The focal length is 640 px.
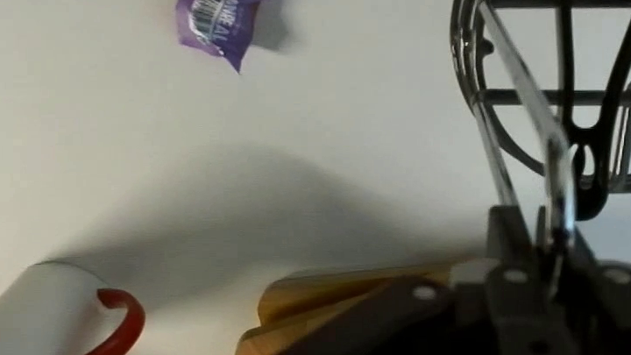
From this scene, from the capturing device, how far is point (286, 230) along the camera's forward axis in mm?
448

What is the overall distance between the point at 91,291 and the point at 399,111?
0.244 metres

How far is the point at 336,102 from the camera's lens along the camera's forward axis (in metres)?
0.401

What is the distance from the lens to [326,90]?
0.398 meters

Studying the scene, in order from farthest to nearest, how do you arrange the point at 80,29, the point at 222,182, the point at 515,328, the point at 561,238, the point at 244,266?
the point at 244,266
the point at 222,182
the point at 80,29
the point at 561,238
the point at 515,328

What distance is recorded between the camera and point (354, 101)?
1.313ft

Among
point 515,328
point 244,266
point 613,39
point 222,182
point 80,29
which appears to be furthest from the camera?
point 244,266

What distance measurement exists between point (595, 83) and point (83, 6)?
304mm

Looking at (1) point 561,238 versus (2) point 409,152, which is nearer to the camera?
(1) point 561,238

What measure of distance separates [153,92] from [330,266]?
16.5 cm

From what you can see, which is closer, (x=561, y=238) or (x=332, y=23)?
(x=561, y=238)

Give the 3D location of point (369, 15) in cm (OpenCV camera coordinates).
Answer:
(3.2, -9.5, 37.5)

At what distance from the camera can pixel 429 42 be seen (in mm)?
378

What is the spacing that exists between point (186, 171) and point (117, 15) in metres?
0.103

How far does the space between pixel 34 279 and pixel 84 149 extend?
0.324 feet

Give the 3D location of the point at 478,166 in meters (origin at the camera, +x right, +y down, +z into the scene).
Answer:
(0.107, -0.008, 0.413)

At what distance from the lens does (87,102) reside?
0.418 m

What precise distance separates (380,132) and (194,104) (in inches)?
4.55

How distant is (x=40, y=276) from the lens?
463mm

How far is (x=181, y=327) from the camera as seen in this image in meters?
0.496

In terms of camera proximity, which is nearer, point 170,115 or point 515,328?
point 515,328

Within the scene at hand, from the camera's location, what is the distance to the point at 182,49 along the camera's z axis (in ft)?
1.299

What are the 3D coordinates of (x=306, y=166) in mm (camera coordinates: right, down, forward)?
(-5, -7, 424)
